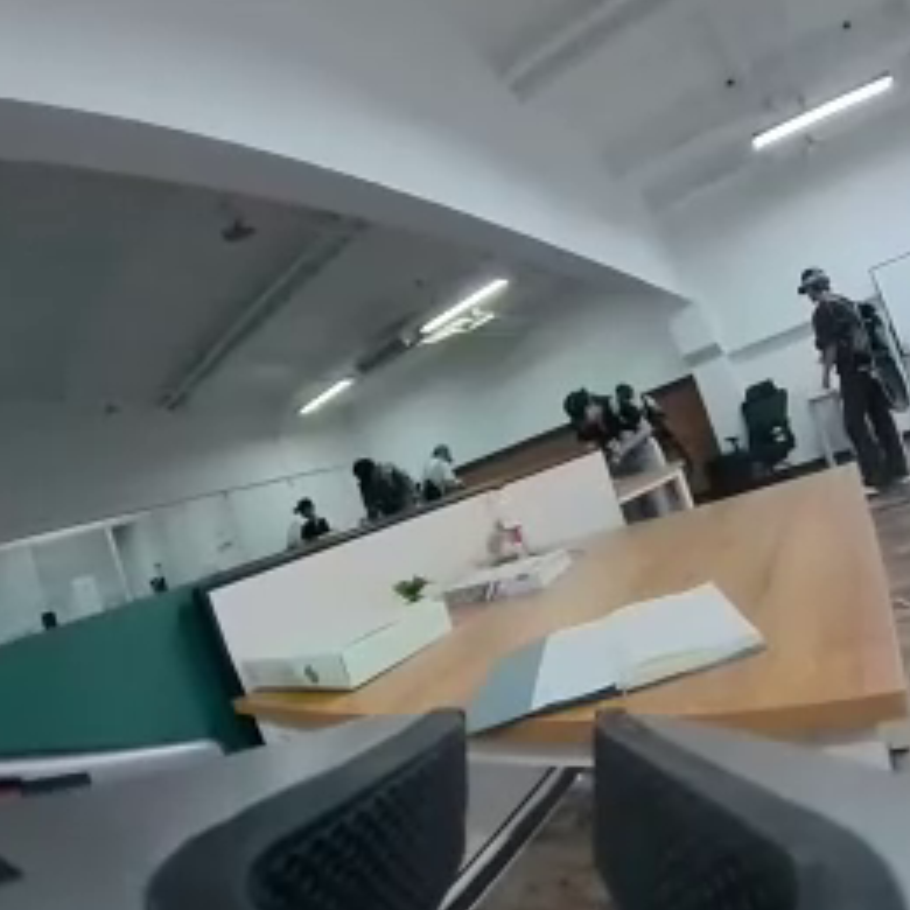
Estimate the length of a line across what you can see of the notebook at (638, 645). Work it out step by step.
True size: about 29.4 cm
Edges: (474, 700), (737, 613)
Size in the image = sqrt((737 - 474)^2 + (700 - 613)^2) = 277 px
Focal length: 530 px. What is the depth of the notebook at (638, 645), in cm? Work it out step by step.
Depth = focal length * true size / size in the image = 530 * 29.4 / 277 = 56.3 cm
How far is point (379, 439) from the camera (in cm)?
664.1
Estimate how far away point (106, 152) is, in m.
1.093
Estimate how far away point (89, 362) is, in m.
4.084
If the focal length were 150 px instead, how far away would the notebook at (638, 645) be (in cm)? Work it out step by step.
Depth = focal length * true size / size in the image = 150 * 29.4 / 277 = 15.9 cm
